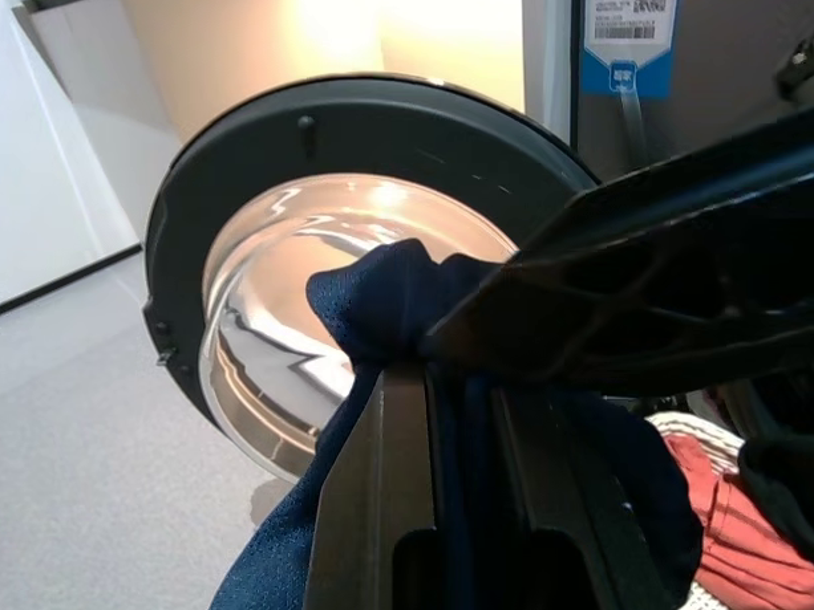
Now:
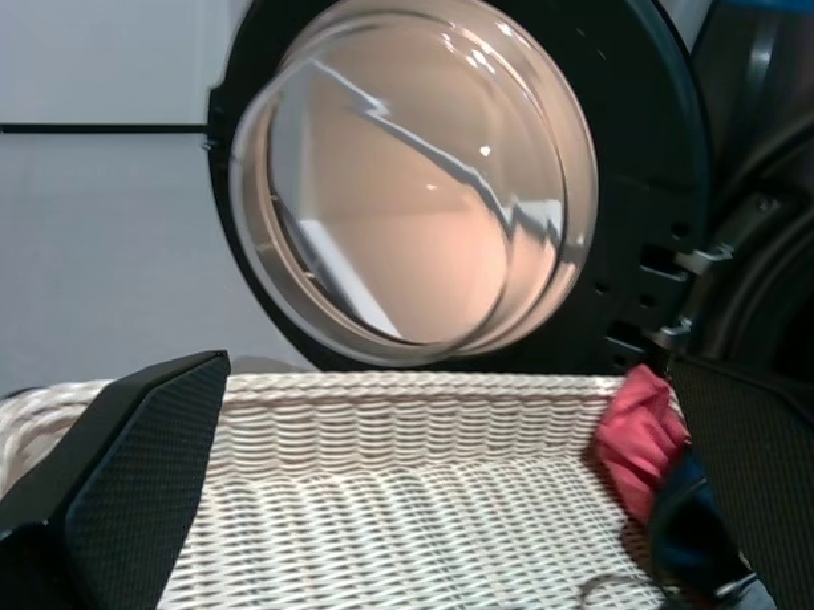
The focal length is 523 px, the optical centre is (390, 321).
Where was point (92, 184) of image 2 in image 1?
[41, 368]
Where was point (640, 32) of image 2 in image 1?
[530, 161]
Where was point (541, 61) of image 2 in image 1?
[451, 208]
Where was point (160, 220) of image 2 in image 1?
[123, 377]
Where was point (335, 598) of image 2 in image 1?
out of view
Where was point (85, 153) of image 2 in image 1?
[19, 335]
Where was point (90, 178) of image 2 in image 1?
[36, 361]
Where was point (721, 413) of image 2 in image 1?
on the gripper
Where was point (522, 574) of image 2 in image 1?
out of view
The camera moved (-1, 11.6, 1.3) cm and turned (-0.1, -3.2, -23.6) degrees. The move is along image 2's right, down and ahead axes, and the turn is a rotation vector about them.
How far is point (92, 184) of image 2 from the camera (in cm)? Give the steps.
In image 1: (41, 368)
Lens distortion: small
Corrected for the turn = (41, 368) rotated by (0.1, 3.2, 23.6) degrees = (91, 233)
Parallax in y = 233 − 184 = 49 px
Pixels from centre = 233 − 321 = -88 px
Depth = (focal length × move down − pixels from centre × move ahead) ÷ parallax = (523 × 11.6 − (-88) × 1.3) ÷ 49 = (6066.8 − (-114.4)) ÷ 49 = 6181.2 ÷ 49 = 126.1 cm
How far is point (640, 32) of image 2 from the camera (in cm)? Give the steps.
In image 1: (530, 161)
Lens distortion: small
Corrected for the turn = (530, 161) rotated by (0.1, 3.2, 23.6) degrees = (615, 234)
Parallax in y = 234 − 32 = 202 px
Pixels from centre = 234 − 321 = -87 px
Depth = (focal length × move down − pixels from centre × move ahead) ÷ parallax = (523 × 11.6 − (-87) × 1.3) ÷ 202 = (6066.8 − (-113.1)) ÷ 202 = 6179.9 ÷ 202 = 30.6 cm
